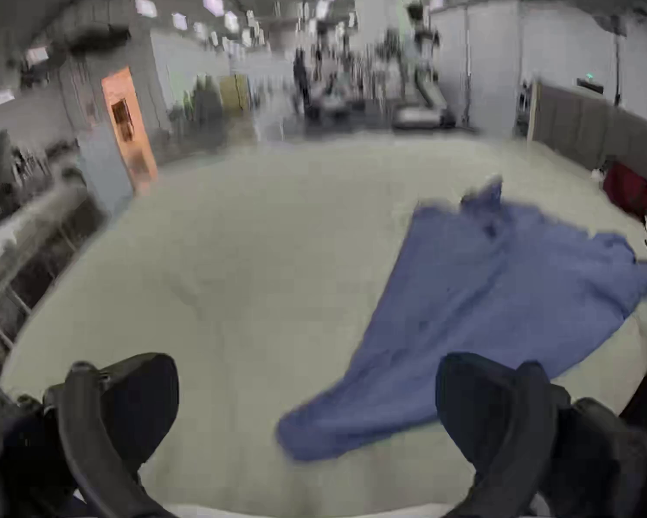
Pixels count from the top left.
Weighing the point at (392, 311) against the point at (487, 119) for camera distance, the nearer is the point at (392, 311).
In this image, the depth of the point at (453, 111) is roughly 3020 millimeters.
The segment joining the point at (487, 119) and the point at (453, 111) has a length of 817 millimeters.
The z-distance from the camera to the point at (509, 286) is 305 millimeters.
